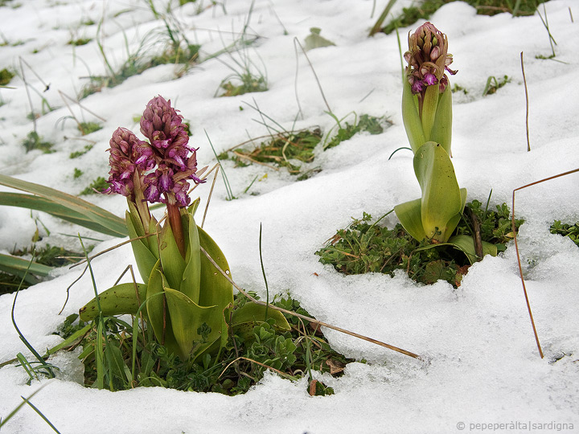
Seen from the camera, point (x=212, y=258) lies at a depth of 77 cm.
The distance from the camera to the giant orchid flower spike near (x=170, y=247) comes out to 73 cm.
Between the green leaf near (x=437, y=190) and the purple flower spike near (x=126, y=161), the one closer to the camera is the purple flower spike.
As far as I can tell, the dry grass stem near (x=310, y=318) is 79 cm from the camera.
Relative to the camera, point (x=449, y=277) sits at a depth of 85 cm.
For point (x=371, y=296) versus point (x=539, y=333), the deeper object is point (x=371, y=296).
The vector from the dry grass stem near (x=310, y=318) to the purple flower spike near (x=126, y=161) has a length of 27 cm.
Measured point to point, the giant orchid flower spike near (x=170, y=247) and point (x=212, y=258) are 6 cm apart.
